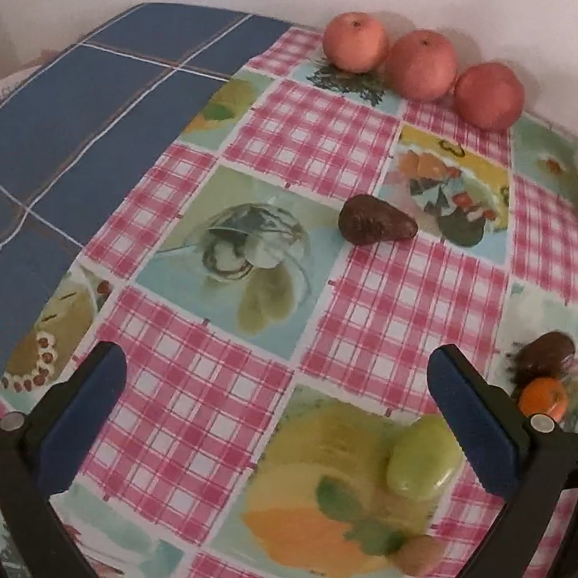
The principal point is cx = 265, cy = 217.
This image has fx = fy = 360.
where is the brown avocado relative to the camera? answer as x, y, z in cm, using x right, y down, z forward. Answer: (6.4, -1.0, 22.5)
